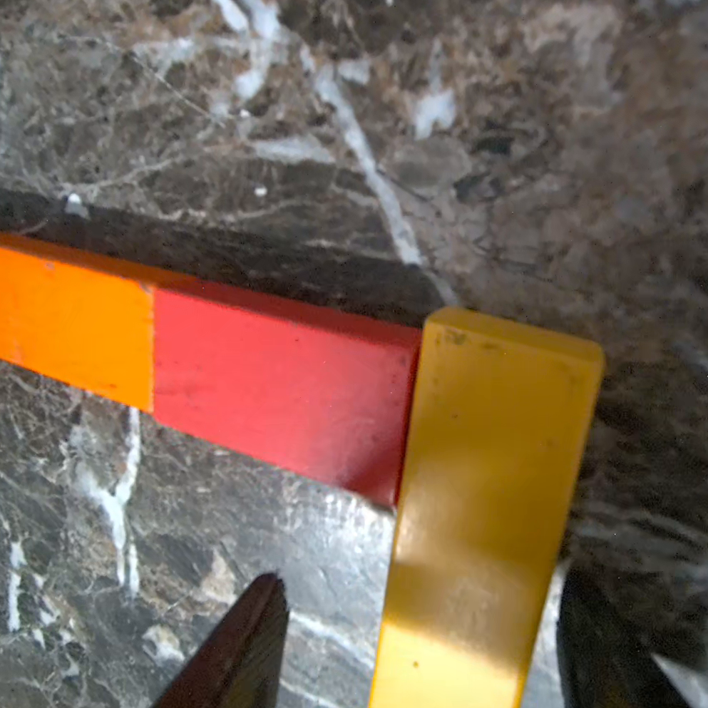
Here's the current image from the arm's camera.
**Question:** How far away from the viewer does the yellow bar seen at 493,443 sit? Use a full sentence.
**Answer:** Relative to the camera, the yellow bar seen at 493,443 sits at a depth of 0.081 m.

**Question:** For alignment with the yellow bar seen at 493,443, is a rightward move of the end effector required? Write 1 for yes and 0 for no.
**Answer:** 1

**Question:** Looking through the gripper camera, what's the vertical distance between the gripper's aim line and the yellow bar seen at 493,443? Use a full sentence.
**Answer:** The gripper's vertical error to the yellow bar seen at 493,443, expressed in its own frame, is 0.035 m up.

